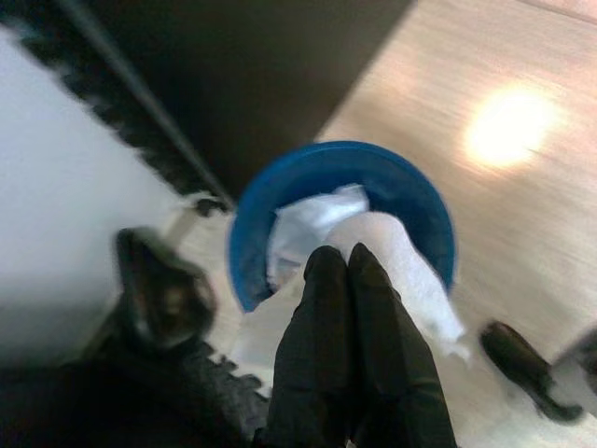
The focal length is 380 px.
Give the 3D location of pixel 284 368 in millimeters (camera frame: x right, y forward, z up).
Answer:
(-3, 63, -24)

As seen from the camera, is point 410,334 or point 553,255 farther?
point 553,255

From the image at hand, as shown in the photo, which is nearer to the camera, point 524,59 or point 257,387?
point 257,387

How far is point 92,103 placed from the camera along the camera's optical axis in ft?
1.539

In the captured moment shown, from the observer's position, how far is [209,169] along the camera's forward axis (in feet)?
1.895

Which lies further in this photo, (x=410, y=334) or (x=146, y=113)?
(x=146, y=113)

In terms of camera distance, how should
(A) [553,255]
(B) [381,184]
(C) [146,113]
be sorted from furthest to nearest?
1. (A) [553,255]
2. (B) [381,184]
3. (C) [146,113]

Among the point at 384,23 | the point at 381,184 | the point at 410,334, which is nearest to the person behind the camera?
the point at 410,334

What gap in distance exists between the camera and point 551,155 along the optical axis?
0.758 meters

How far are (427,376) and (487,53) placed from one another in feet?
3.207

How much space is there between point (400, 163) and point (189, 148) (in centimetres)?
28.3

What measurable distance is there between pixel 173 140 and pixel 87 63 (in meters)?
0.134

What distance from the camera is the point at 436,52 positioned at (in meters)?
0.872

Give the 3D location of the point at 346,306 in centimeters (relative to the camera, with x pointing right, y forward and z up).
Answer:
(0.9, 7.4, -1.6)

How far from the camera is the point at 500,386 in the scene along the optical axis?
646 mm

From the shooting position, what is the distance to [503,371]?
0.647m

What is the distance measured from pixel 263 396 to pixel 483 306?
0.425 m

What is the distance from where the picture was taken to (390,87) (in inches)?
33.65

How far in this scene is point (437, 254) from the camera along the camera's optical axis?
0.502 metres

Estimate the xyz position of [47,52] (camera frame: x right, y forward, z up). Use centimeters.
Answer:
(-26.4, 39.4, 17.8)

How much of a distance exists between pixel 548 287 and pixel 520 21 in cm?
62.3

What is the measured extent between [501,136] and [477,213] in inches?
7.12

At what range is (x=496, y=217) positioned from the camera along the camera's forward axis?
0.728 meters
